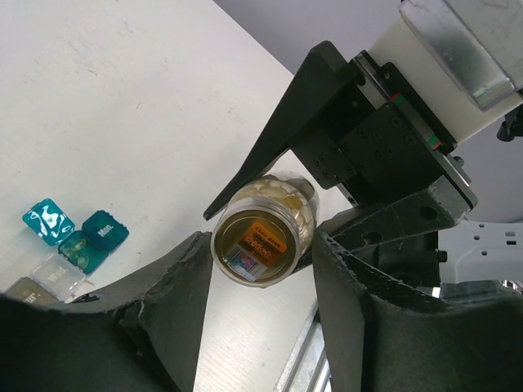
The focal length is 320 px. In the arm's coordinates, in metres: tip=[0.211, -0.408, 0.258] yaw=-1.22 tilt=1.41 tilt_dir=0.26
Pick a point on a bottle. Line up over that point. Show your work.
Bottle: pixel (264, 232)
Where the gripper would land: (262, 237)
Gap right in the image ≈ -0.004 m
Gap up in the image ≈ -0.002 m
Image right, in the arm's axes = (cos(yaw), sin(yaw)) = (cos(-1.22), sin(-1.22)) = (0.344, -0.939)
Image up, in the arm's axes = (-sin(yaw), cos(yaw)) = (0.939, 0.344)
Move = gap right * image right + gap up * image up = -0.004 * (0.344, -0.939) + (-0.002) * (0.939, 0.344) = (-0.003, 0.003) m
New position = tip + move = (0.211, -0.408) + (-0.003, 0.003) = (0.208, -0.405) m
Length of the move = sqrt((-0.003)^2 + 0.003^2) = 0.004 m
Already lined up (within 0.02 m)? 0.004 < 0.02, so yes
